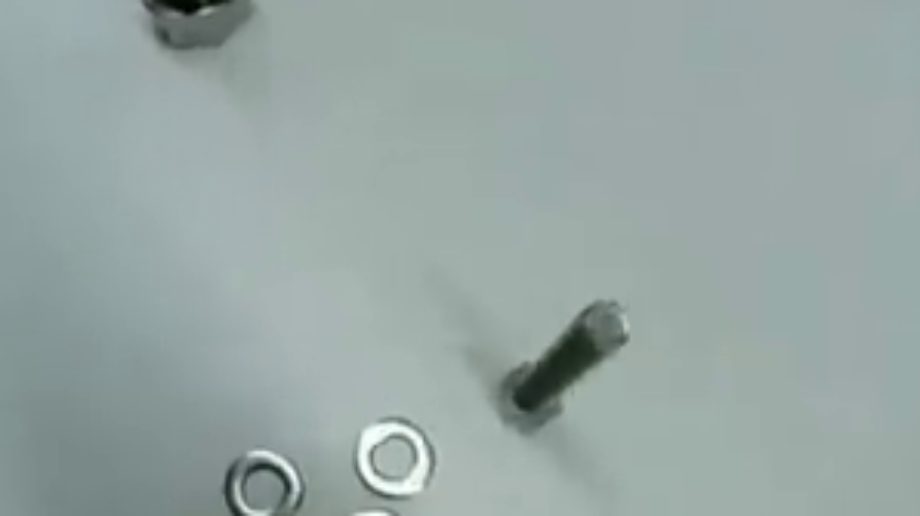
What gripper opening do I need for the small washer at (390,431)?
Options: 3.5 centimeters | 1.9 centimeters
1.9 centimeters
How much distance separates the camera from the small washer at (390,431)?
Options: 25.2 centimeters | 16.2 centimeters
16.2 centimeters
